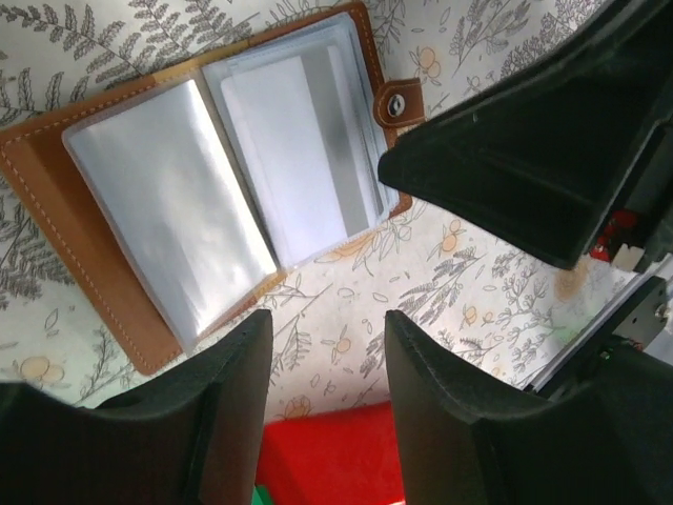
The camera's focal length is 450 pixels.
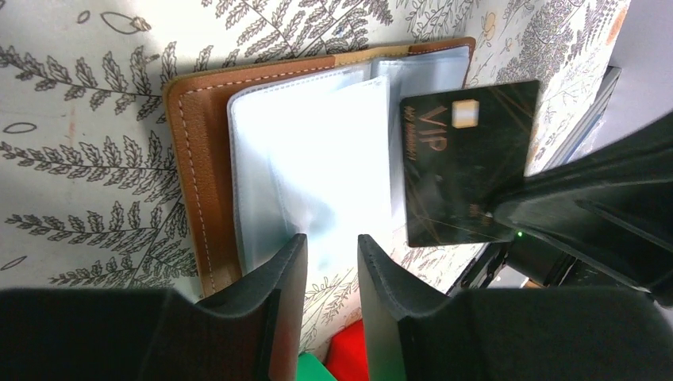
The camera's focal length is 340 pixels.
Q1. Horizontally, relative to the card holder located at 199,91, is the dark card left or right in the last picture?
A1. Right

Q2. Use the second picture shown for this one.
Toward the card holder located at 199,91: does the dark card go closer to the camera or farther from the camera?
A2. Closer

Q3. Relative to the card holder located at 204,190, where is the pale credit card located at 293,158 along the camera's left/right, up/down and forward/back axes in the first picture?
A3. Right by 33 mm, up by 17 mm, forward by 19 mm

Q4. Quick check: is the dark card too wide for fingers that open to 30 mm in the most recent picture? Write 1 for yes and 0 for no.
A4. 1

